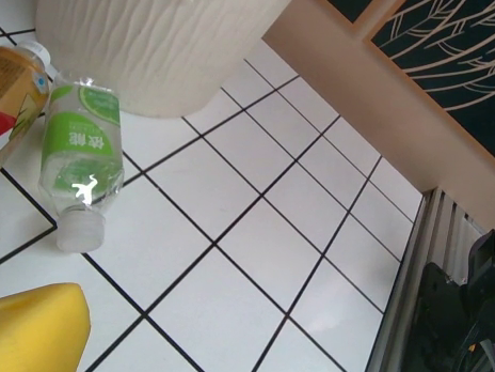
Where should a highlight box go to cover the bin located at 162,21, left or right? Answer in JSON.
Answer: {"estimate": "left"}
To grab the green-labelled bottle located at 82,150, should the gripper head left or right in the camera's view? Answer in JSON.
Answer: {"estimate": "left"}
